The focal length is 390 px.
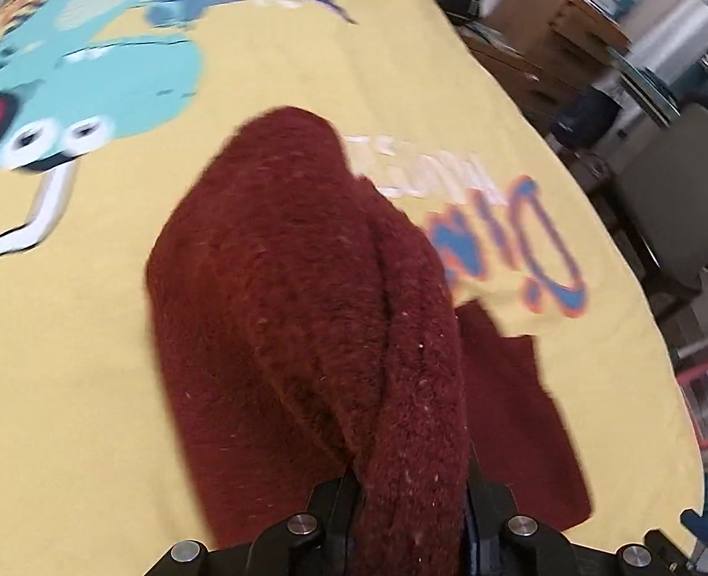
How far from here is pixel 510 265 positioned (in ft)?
1.434

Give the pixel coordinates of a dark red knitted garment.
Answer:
[306,327]

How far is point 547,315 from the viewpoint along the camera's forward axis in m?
0.416

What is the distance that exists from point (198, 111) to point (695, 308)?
6.898 ft

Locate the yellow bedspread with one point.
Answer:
(28, 377)

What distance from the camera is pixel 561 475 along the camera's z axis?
0.999 ft

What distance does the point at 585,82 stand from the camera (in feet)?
4.718

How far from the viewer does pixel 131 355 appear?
25.6 centimetres

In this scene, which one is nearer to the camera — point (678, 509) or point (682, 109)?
point (678, 509)

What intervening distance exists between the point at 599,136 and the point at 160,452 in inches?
74.72

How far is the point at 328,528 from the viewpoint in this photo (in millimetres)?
69

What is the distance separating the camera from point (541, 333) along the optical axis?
39.6 centimetres

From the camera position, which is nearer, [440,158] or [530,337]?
[530,337]

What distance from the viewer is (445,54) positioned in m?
0.784

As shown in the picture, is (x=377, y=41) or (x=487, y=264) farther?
(x=377, y=41)

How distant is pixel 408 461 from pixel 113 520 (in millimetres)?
244

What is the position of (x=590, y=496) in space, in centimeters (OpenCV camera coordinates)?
(24.5, 21.3, 30.7)

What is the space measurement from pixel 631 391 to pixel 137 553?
0.575 metres

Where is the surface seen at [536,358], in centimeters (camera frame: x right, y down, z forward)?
(19.1, 7.1, 37.2)
